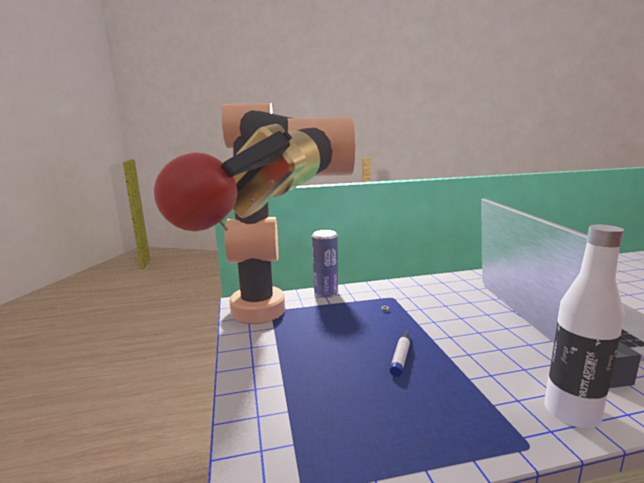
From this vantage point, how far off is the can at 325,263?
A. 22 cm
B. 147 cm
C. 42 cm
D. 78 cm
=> D
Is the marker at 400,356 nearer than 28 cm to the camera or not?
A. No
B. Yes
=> A
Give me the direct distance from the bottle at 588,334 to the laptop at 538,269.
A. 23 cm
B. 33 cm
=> A
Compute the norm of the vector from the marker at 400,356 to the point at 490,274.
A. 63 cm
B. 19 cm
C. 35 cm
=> C
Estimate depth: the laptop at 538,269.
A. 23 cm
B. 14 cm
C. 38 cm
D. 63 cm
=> D
